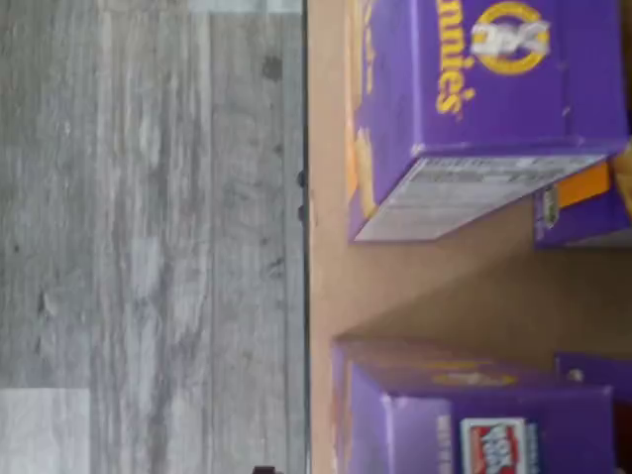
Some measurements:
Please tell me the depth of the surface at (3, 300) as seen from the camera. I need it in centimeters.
38.2 centimeters

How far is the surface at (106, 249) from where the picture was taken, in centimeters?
38.7 centimeters

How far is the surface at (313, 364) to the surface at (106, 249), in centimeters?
16.1 centimeters

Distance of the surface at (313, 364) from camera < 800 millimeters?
Yes

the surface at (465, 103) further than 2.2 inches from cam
Yes

